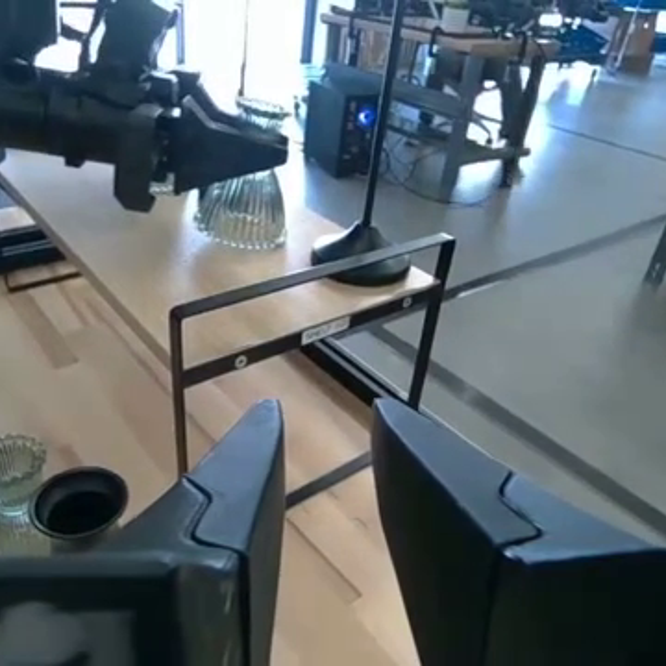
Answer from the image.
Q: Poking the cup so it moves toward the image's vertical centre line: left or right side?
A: Left
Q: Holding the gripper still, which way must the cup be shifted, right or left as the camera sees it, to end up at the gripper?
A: Right
